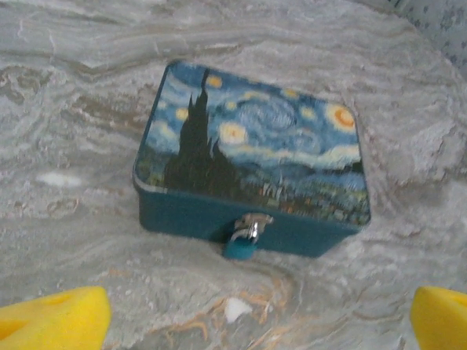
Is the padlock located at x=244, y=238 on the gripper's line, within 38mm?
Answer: No
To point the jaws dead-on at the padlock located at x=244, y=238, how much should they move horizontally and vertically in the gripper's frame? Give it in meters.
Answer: Left by 0.008m, down by 0.072m
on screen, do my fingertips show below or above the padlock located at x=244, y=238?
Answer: Below
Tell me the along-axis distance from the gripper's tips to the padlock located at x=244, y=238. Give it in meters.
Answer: 0.135m
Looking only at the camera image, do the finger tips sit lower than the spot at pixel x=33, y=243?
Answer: Yes
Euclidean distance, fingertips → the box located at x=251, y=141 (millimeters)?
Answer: 160mm
